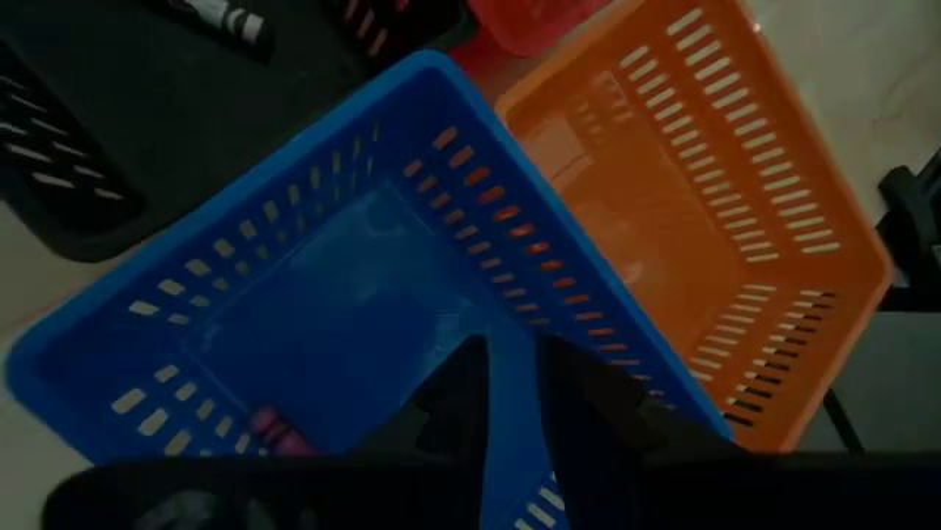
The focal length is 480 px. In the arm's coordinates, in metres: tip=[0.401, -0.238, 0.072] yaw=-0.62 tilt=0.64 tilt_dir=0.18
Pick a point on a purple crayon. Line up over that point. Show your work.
Purple crayon: at (275, 432)
Going straight down, the gripper lands at: (414, 338)
Gap right in the image ≈ -0.045 m
Gap up in the image ≈ -0.028 m
Image right, in the arm's axes = (cos(yaw), sin(yaw)) = (cos(-0.62), sin(-0.62)) = (0.814, -0.581)
Image up, in the arm's axes = (-sin(yaw), cos(yaw)) = (0.581, 0.814)
Move = gap right × image right + gap up × image up = -0.045 × (0.814, -0.581) + (-0.028) × (0.581, 0.814) = (-0.053, 0.003) m
New position = tip + move = (0.401, -0.238) + (-0.053, 0.003) = (0.348, -0.235) m
Distance to move = √((-0.053)² + 0.003²) = 0.053 m
Already lined up (within 0.02 m)? 0.053 ≥ 0.02, so no
